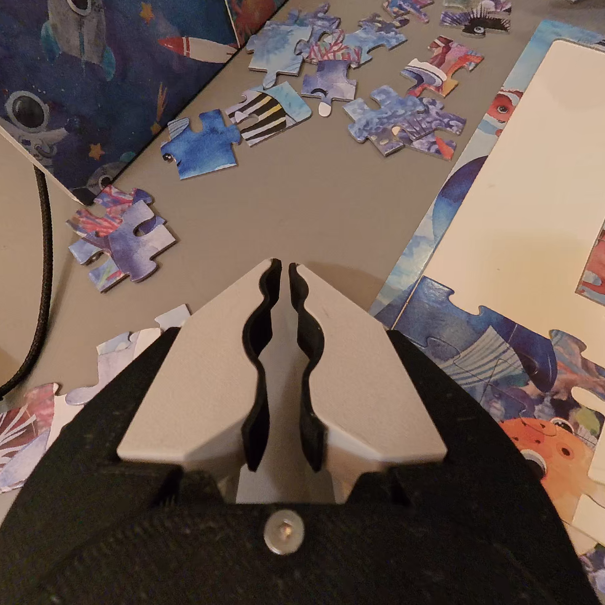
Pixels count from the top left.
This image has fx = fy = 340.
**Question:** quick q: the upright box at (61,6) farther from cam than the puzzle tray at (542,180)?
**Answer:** Nope.

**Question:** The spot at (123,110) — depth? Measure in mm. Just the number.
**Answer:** 181

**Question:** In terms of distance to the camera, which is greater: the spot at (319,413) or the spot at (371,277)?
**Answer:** spot at (371,277)

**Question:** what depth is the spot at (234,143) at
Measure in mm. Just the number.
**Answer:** 204

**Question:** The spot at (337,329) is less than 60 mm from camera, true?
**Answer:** Nope.

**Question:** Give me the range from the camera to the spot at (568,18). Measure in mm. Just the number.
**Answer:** 239

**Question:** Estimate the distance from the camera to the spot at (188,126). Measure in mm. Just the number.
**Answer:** 208

